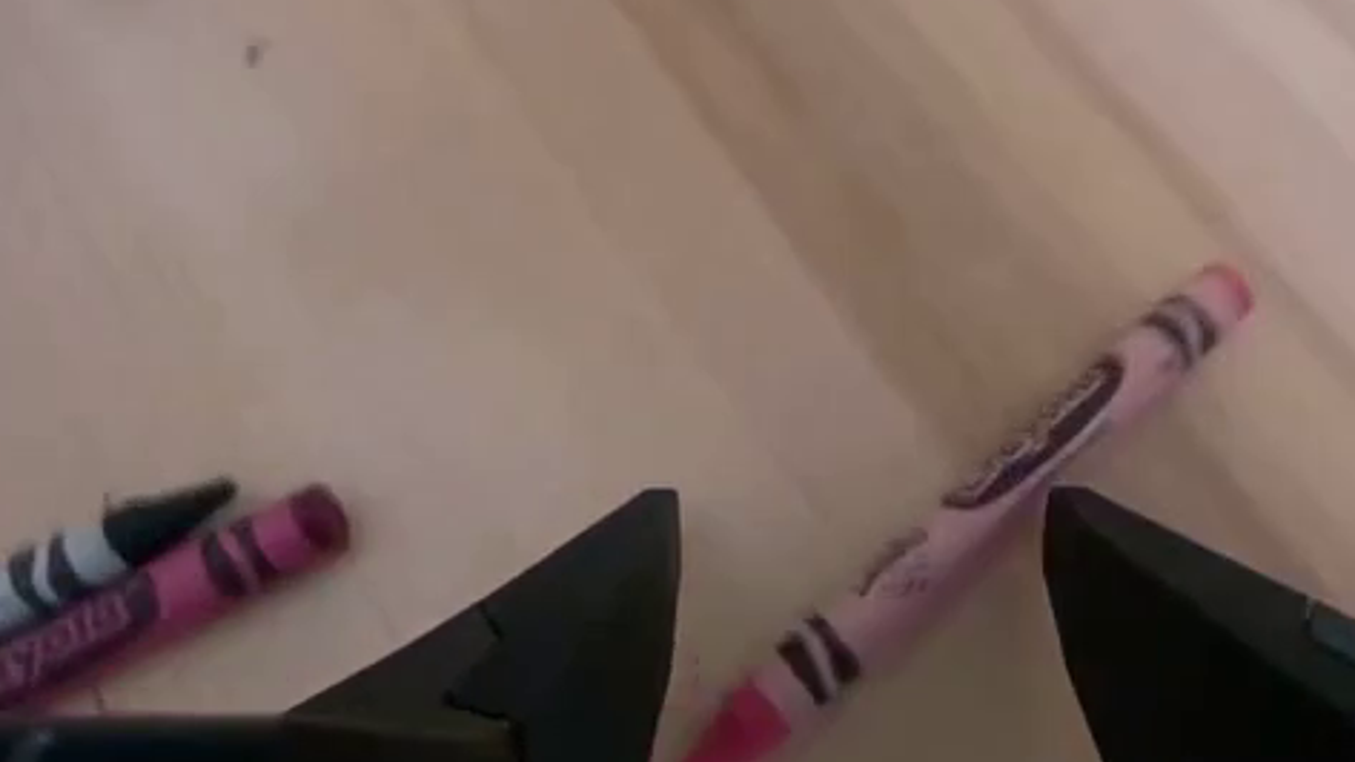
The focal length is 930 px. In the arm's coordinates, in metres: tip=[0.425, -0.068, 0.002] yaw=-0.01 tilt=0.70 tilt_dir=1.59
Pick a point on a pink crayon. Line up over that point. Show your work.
Pink crayon: at (978, 528)
Going straight down, the gripper lands at: (868, 527)
Gap right in the image ≈ 0.014 m
Gap up in the image ≈ 0.000 m
Image right, in the arm's axes = (cos(yaw), sin(yaw)) = (cos(-0.01), sin(-0.01)) = (1.000, -0.010)
Image up, in the arm's axes = (-sin(yaw), cos(yaw)) = (0.010, 1.000)
Move = gap right × image right + gap up × image up = 0.014 × (1.000, -0.010) + 0.000 × (0.010, 1.000) = (0.014, 0.000) m
Target = tip + move = (0.425, -0.068) + (0.014, 0.000) = (0.439, -0.068) m
Distance to move = √(0.014² + 0.000²) = 0.014 m
Lined up before the move (within 0.02 m)? 0.014 < 0.02, so yes
